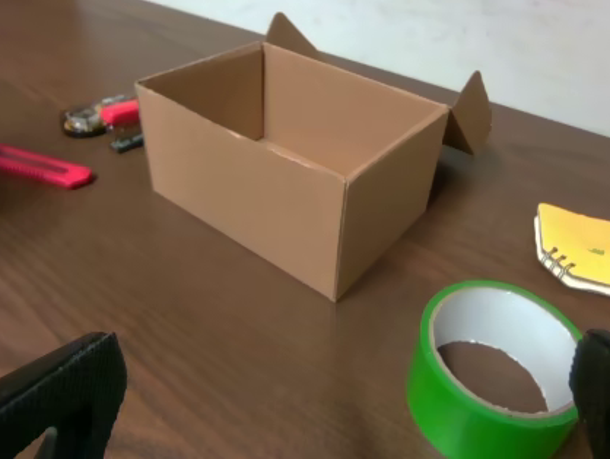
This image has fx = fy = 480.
find the forward offset of the yellow spiral notebook at <590, 249> from the fingertips along the tool axis
A. 39.0 cm B. 23.5 cm
B.
how far from the box at <343, 151> are the gripper tips right now
A. 53.2 cm B. 34.3 cm
B.
How far does the yellow spiral notebook at <590, 249> sit to either side of the jaws?
A. 18.3 cm to the right B. 18.3 cm to the left
A.
